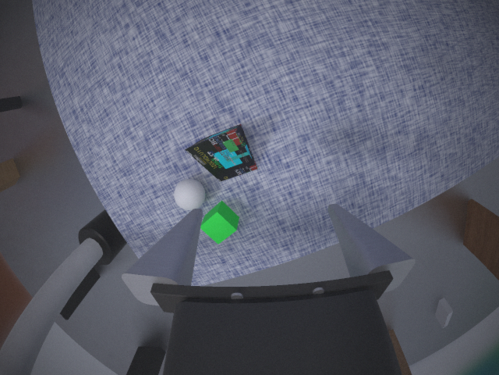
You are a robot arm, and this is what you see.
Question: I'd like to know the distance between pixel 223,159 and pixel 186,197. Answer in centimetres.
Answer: ~6.8 centimeters

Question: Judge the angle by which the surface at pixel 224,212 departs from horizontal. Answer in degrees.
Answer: ~89°

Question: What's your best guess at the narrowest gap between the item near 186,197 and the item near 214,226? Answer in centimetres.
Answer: ~1.8 centimeters

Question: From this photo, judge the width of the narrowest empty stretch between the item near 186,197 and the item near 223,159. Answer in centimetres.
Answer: ~2.1 centimeters

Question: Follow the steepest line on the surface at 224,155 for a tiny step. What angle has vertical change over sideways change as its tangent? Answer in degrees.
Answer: ~48°

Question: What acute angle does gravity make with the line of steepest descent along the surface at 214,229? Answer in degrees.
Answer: ~90°

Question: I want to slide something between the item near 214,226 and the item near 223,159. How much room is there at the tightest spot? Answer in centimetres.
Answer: ~2.8 centimeters

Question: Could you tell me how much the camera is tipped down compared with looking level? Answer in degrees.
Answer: ~69°

